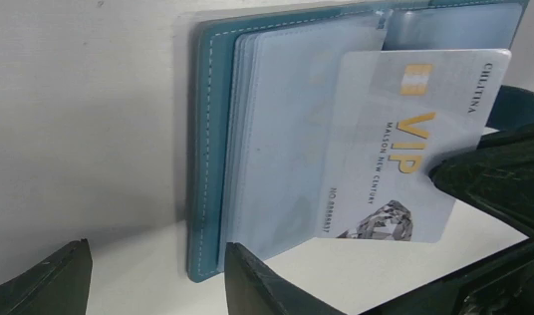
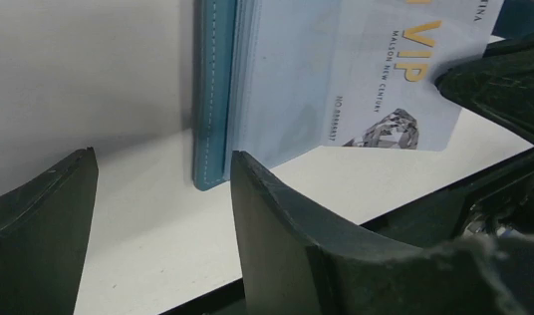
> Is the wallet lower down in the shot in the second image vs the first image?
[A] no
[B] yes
A
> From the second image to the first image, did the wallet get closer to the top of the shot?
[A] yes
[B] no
B
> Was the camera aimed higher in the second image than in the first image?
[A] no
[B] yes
A
